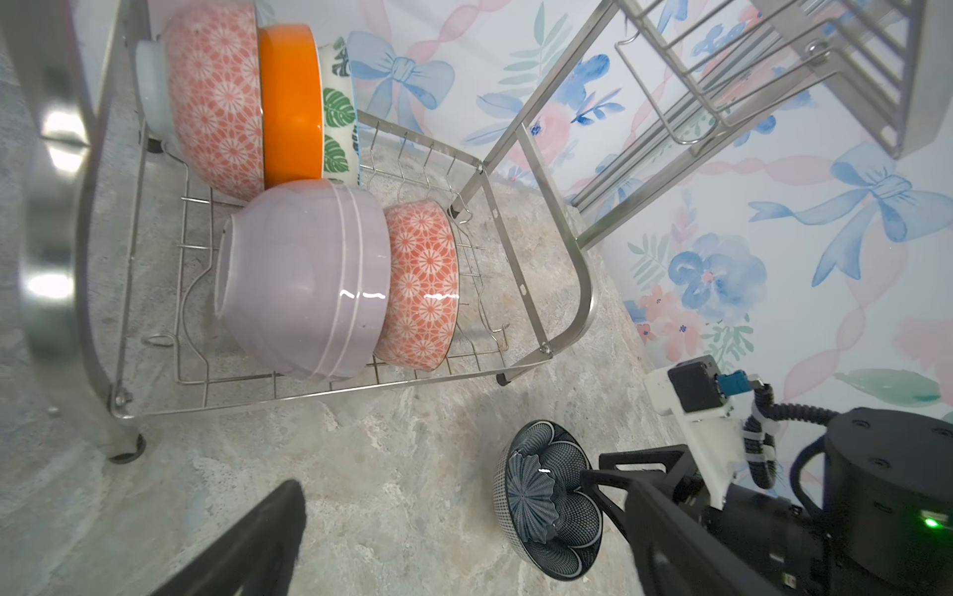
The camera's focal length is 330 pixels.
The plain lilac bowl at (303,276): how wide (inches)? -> About 3.1 inches across.
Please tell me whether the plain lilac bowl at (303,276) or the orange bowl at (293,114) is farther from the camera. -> The farther one is the orange bowl.
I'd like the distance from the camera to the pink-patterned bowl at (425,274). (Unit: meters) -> 0.194 meters.
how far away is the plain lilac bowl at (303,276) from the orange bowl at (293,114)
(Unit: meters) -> It comes to 0.107 meters.
